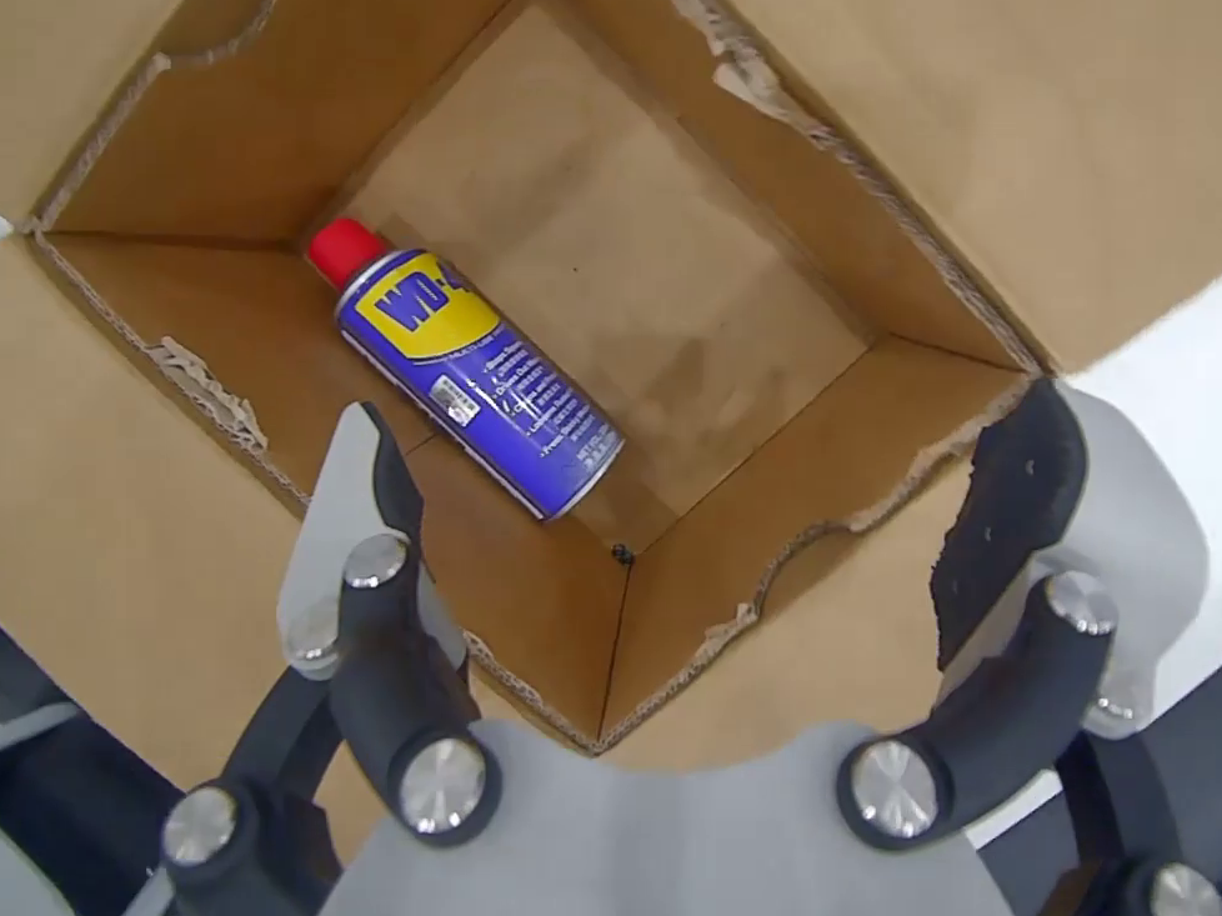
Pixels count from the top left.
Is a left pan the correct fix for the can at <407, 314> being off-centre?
yes
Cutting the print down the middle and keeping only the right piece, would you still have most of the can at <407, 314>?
no
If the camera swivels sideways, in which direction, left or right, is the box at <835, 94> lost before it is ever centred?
left
